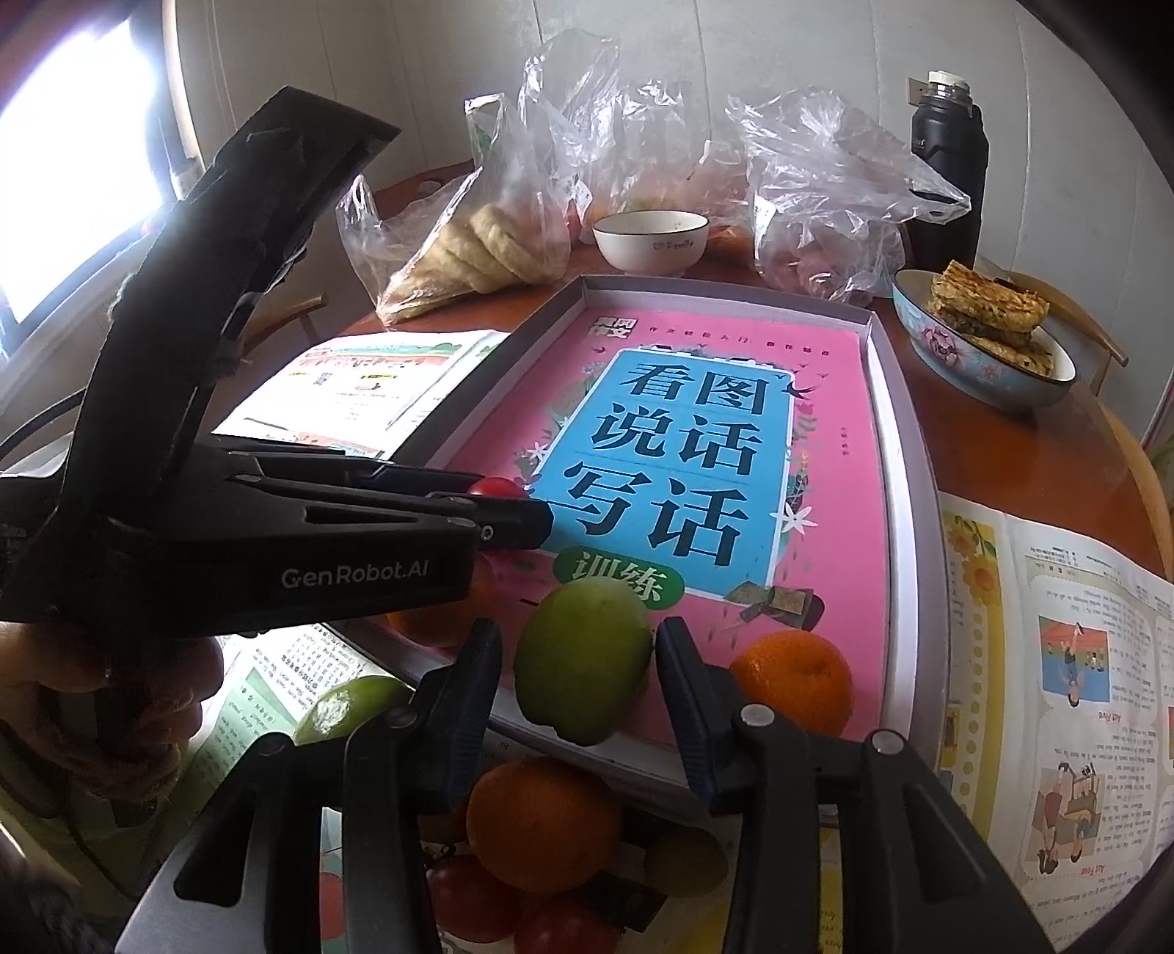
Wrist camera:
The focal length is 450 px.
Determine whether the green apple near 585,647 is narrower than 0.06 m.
yes
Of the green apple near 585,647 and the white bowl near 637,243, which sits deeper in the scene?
the white bowl
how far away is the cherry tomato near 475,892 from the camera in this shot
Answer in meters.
0.089 m
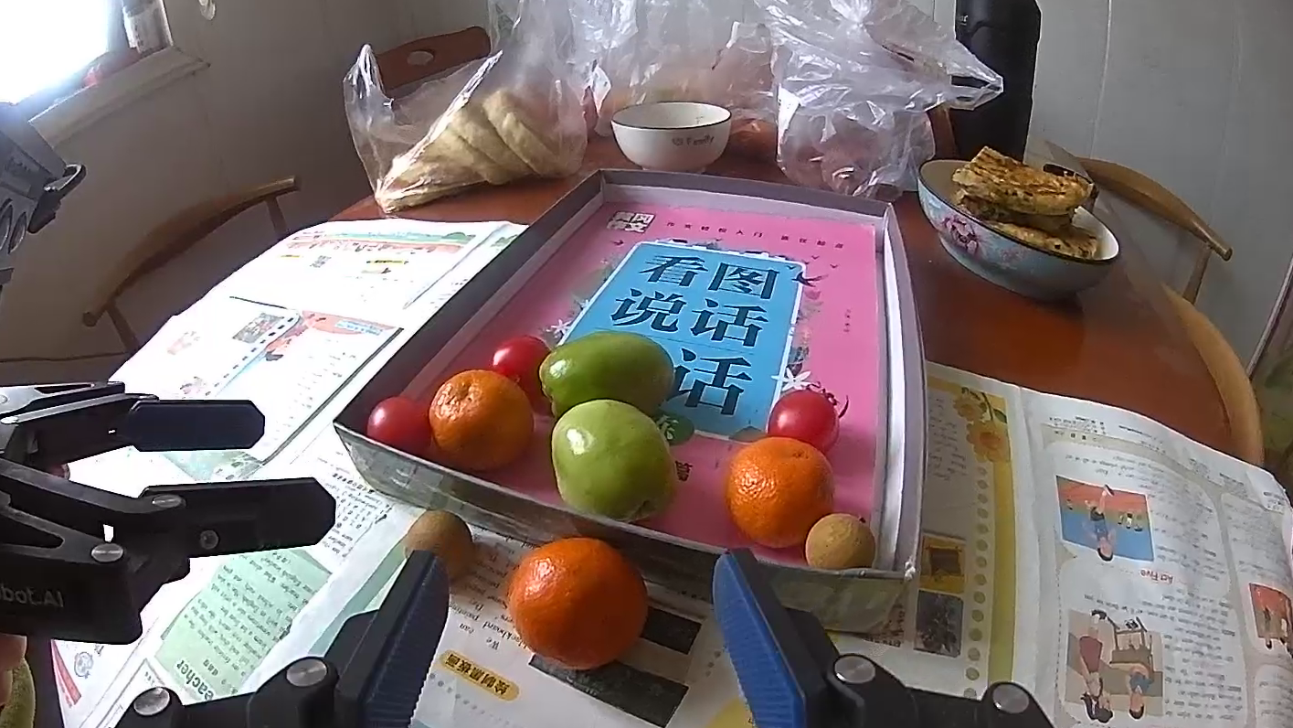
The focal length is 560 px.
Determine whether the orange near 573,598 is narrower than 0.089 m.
yes
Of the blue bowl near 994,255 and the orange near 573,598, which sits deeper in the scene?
the blue bowl
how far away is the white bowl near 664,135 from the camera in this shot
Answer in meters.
0.440 m
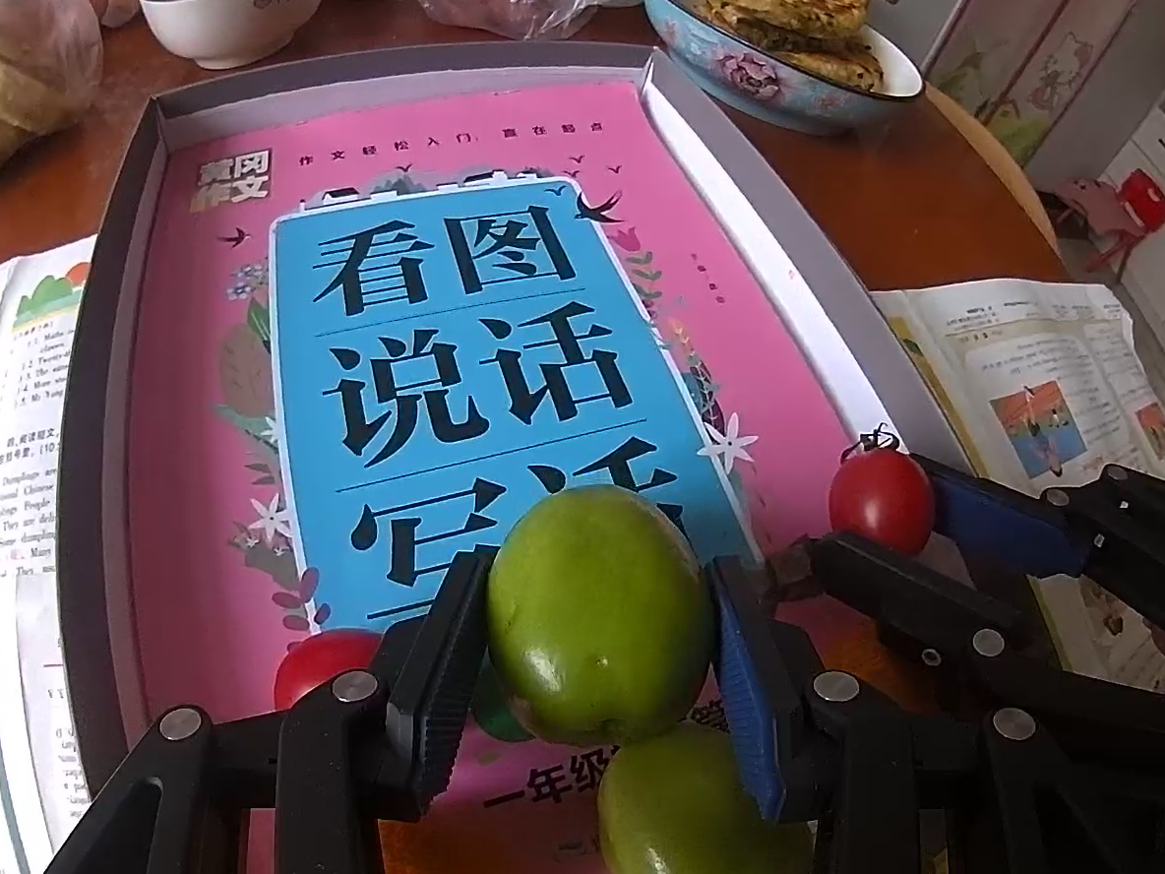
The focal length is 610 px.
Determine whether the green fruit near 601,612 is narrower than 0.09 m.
yes
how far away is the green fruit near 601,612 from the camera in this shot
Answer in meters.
0.097 m
